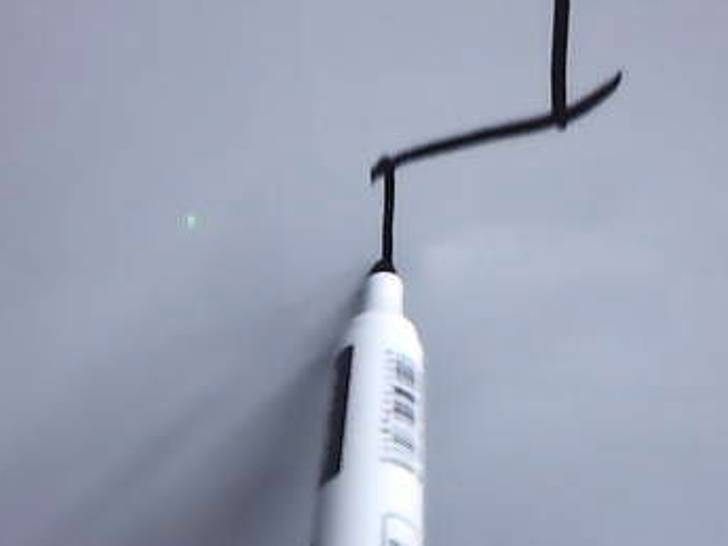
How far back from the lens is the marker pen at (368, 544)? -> In this image, the depth of the marker pen at (368, 544) is roughly 12.2 centimeters.
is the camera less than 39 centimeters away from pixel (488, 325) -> Yes.
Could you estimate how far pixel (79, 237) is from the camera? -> Measured from the camera, pixel (79, 237) is 20.0 centimeters away.
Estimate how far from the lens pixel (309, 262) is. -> Judging by eye, pixel (309, 262) is 18.3 centimeters from the camera.
